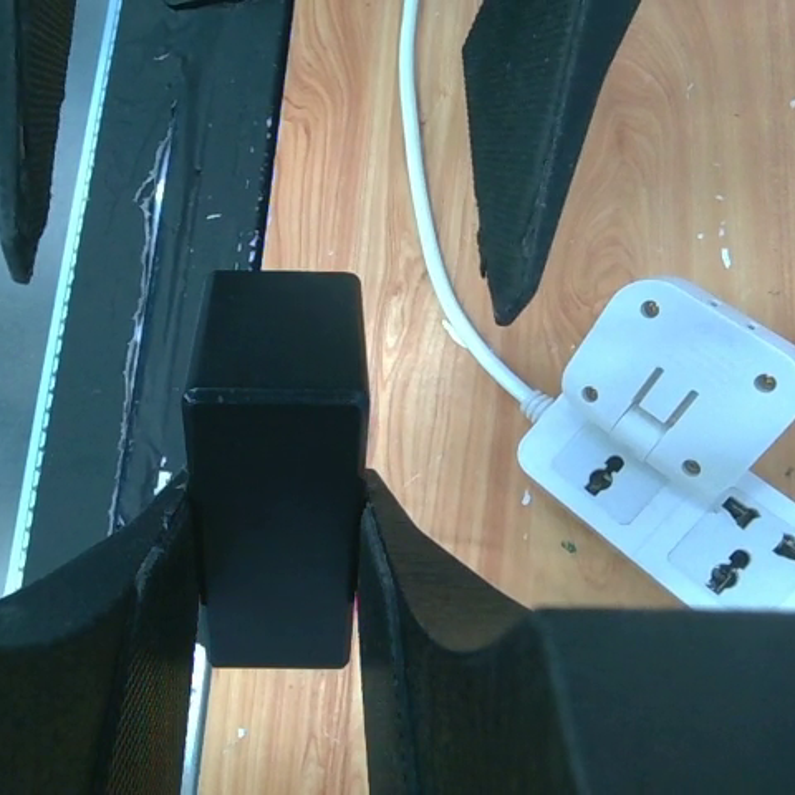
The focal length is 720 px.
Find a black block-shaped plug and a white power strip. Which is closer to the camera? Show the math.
Black block-shaped plug: pixel (275, 448), depth ≈ 11.4 cm
White power strip: pixel (676, 481), depth ≈ 23.6 cm
Comparison: 11.4 < 23.6
Closer: black block-shaped plug
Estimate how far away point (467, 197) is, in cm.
33.4
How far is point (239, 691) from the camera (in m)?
0.323
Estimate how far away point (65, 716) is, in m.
0.060
